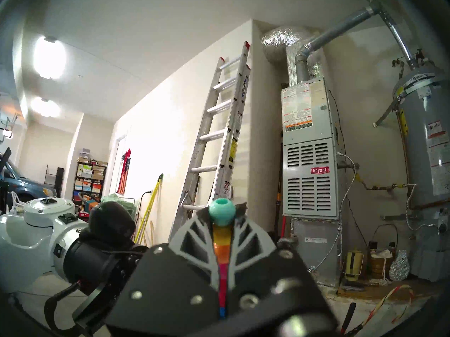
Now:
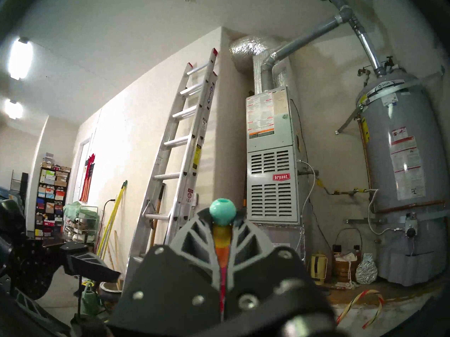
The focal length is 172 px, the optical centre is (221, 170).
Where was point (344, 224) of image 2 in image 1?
[381, 220]
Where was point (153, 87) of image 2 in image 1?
[186, 83]
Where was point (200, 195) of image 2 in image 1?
[235, 188]
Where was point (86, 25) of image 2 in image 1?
[117, 24]
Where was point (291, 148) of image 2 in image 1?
[330, 140]
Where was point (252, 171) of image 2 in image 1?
[289, 164]
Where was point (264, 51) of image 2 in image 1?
[297, 42]
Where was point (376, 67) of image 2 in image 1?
[409, 59]
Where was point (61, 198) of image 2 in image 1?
[98, 190]
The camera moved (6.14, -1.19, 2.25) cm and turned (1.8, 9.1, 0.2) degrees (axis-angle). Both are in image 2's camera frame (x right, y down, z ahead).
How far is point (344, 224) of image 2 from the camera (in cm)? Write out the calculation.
Match in image 1: (381, 220)
Lens distortion: too large to triangulate
Depth ≈ 144.6 cm
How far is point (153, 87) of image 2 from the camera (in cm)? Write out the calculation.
Match in image 1: (186, 83)
Lens distortion: small
With the camera's turn undone = (186, 83) rotated by (-1.8, -9.1, -0.2) degrees = (157, 86)
Parallax in x = 157 - 153 = 4 px, too small to triangulate
Depth ≈ 224.8 cm
